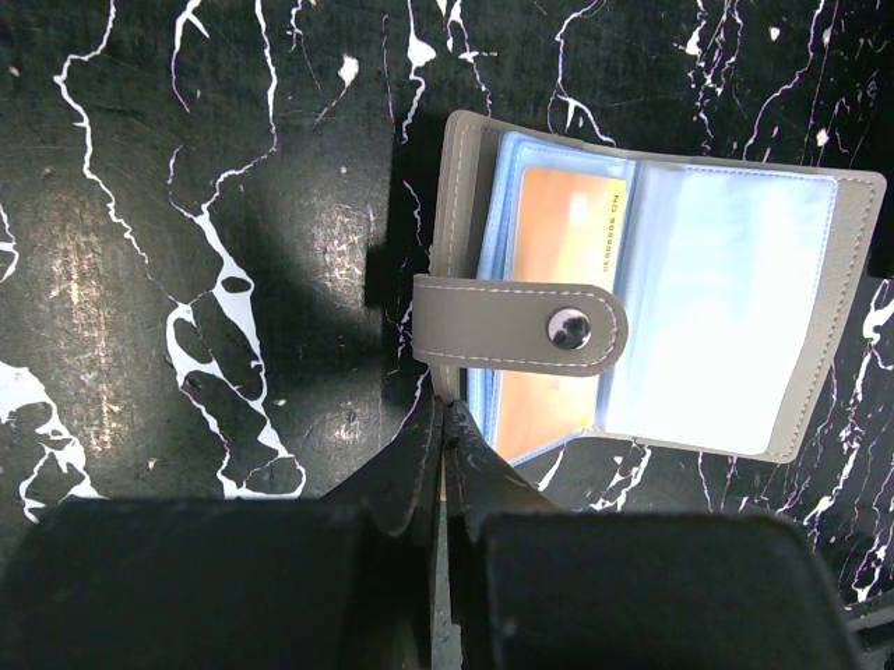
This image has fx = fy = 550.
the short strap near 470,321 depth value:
129 mm
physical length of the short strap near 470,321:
50 mm
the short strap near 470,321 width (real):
20 mm
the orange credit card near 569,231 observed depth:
160 mm
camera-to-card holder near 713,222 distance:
172 mm
